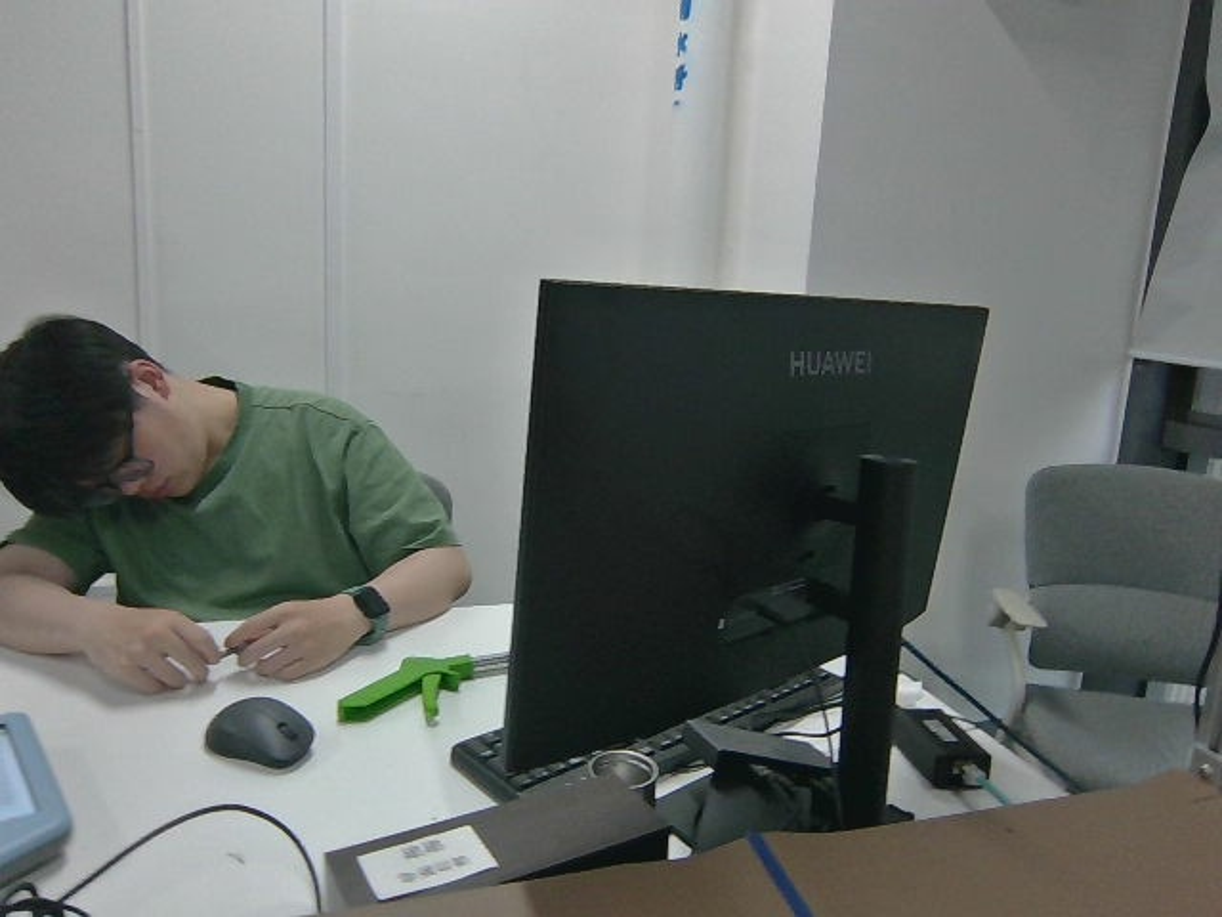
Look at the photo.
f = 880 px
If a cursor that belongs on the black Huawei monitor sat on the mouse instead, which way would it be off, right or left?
left

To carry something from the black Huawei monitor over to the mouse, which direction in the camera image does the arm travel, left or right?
left

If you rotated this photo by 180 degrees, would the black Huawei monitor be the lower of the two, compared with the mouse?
yes

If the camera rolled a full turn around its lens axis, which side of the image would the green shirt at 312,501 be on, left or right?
left

